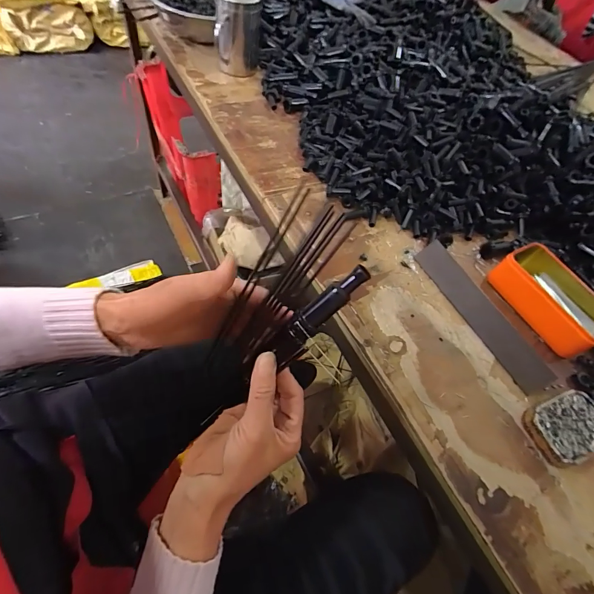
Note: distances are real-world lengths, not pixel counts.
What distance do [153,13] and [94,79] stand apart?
1.333 meters

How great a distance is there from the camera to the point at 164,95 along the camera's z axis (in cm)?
110.0

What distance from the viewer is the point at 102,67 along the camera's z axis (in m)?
1.766

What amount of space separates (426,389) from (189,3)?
87.3 cm

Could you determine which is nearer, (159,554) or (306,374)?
(159,554)

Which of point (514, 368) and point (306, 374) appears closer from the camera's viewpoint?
point (514, 368)

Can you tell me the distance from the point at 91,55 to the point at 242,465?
7.560 ft

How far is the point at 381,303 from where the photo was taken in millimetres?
436

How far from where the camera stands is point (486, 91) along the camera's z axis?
0.607 metres

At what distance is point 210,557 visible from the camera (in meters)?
0.251

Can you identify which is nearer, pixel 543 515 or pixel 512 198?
pixel 543 515

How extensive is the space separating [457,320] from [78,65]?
2.216 meters

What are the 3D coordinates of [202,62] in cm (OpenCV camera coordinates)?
(-18.4, -46.0, 67.1)

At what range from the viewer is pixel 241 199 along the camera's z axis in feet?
2.882

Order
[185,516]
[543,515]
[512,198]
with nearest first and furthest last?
[185,516]
[543,515]
[512,198]

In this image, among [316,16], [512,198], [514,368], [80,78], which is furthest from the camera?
[80,78]

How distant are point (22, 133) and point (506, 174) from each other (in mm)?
1862

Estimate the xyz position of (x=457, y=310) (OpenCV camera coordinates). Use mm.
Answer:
(210, 17, 448)

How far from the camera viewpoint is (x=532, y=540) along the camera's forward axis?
31.5 centimetres

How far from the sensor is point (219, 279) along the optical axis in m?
0.250

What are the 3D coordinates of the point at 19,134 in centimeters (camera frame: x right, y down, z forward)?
(-120.4, -70.4, 148.4)

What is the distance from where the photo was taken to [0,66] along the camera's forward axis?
1.658 metres

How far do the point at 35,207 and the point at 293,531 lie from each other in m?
1.460
